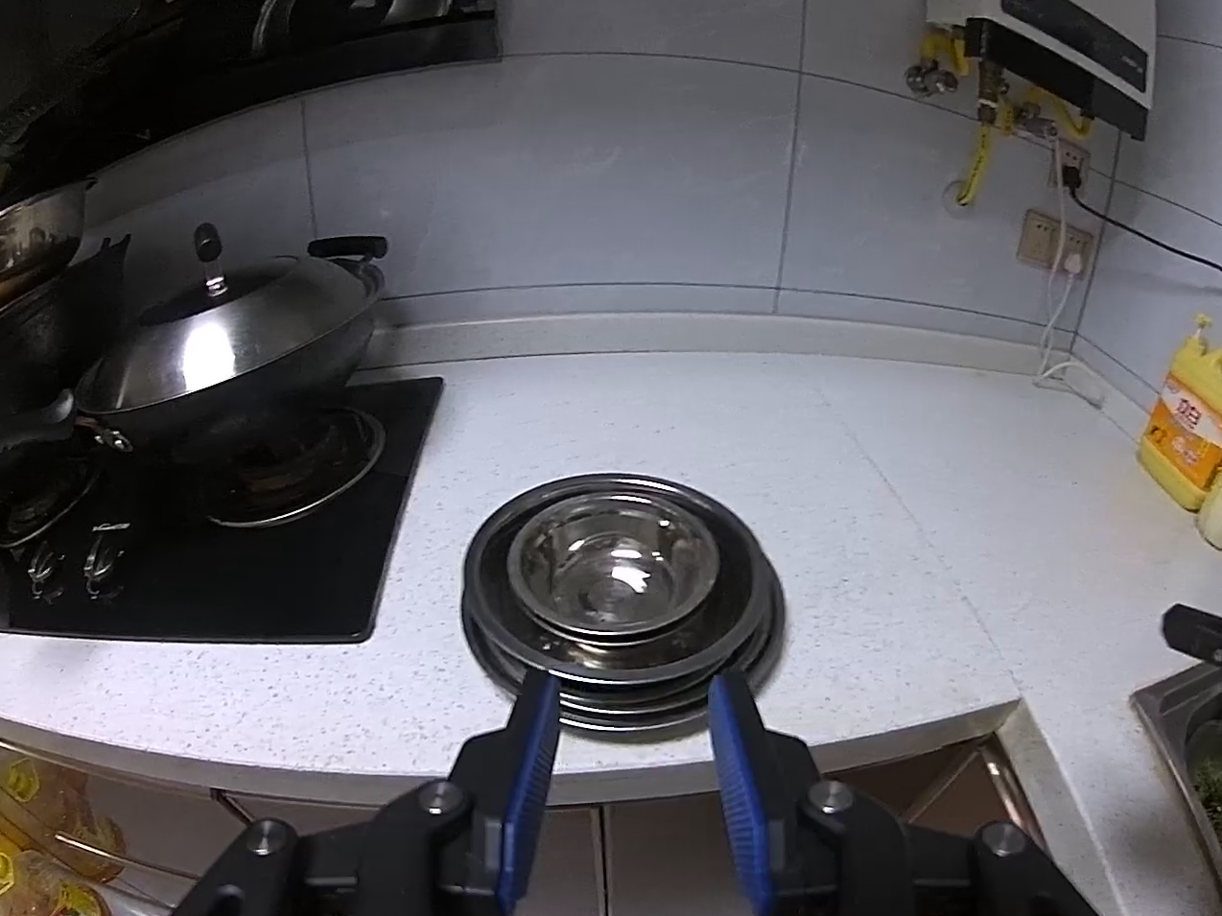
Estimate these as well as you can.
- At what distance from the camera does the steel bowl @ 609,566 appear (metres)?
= 0.394
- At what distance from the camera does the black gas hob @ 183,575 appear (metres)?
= 0.382
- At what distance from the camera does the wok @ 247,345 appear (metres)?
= 0.345
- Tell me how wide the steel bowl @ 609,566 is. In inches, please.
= 5.1
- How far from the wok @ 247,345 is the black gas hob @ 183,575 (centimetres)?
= 19.9
